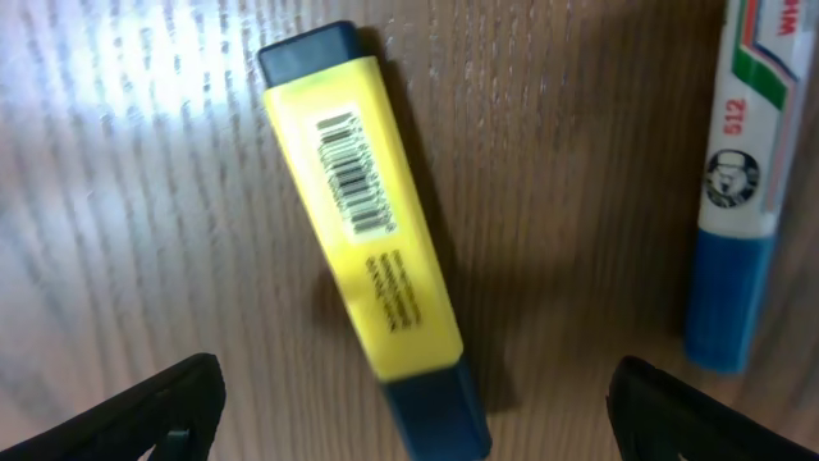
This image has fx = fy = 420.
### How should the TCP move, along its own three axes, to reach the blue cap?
7.9 cm right / 1.2 cm up / 1.2 cm forward.

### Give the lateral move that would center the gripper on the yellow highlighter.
1.0 cm left.

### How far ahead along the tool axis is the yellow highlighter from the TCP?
Roughly 1.2 cm.

